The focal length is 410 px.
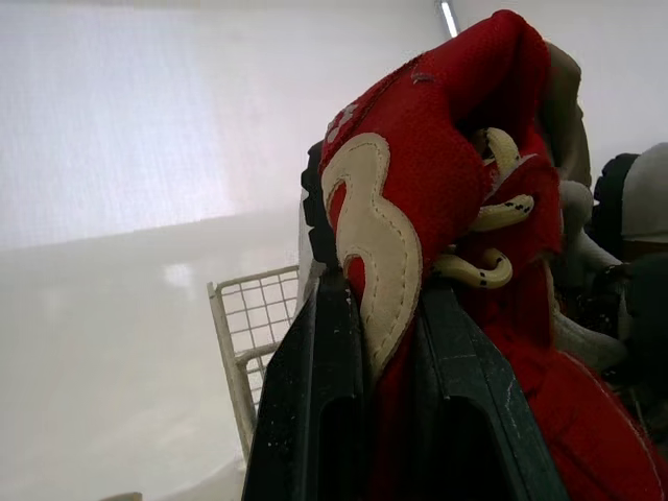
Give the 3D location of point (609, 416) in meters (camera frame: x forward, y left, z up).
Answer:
(0.084, -0.056, -0.035)

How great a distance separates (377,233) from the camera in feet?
0.251

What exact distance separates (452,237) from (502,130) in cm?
4.0

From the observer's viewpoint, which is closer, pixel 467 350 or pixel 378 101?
pixel 467 350

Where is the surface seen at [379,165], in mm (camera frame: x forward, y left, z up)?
(81, -8, 16)

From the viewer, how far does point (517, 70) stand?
0.100m

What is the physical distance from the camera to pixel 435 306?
7.2 centimetres

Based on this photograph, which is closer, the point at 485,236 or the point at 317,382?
the point at 317,382

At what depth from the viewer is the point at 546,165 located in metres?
0.100

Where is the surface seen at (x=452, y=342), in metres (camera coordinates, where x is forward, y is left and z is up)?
(0.066, -0.018, -0.015)

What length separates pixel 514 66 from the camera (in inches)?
3.94

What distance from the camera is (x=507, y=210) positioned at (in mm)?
90

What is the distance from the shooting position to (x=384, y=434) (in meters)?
0.069

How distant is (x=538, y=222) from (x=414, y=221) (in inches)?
1.51

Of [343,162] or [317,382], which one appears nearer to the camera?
[317,382]

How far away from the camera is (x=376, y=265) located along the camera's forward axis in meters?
0.075

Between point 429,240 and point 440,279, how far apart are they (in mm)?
11

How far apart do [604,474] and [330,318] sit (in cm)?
6.0

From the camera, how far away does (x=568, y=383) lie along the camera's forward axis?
0.087m

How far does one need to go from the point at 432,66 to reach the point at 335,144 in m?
0.029
